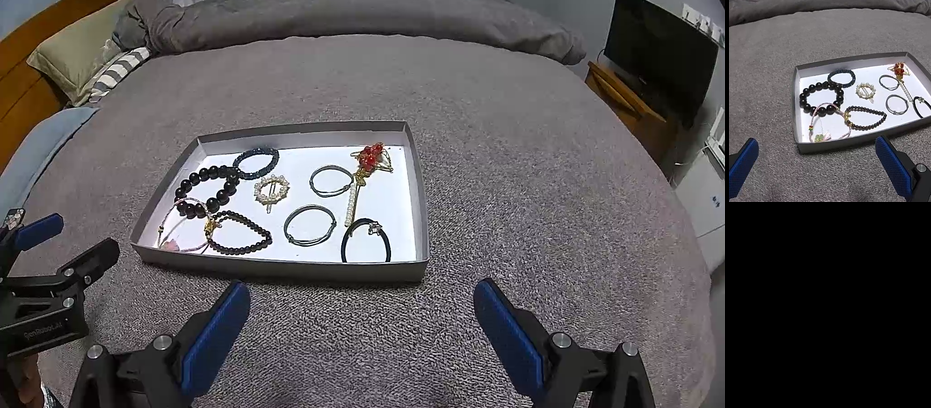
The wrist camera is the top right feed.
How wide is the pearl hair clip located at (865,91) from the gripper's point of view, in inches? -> 1.5 in
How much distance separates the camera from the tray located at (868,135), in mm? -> 187 mm
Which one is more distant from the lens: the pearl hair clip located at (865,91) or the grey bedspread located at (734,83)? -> the grey bedspread
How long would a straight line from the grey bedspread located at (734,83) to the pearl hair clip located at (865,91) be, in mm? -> 324 mm
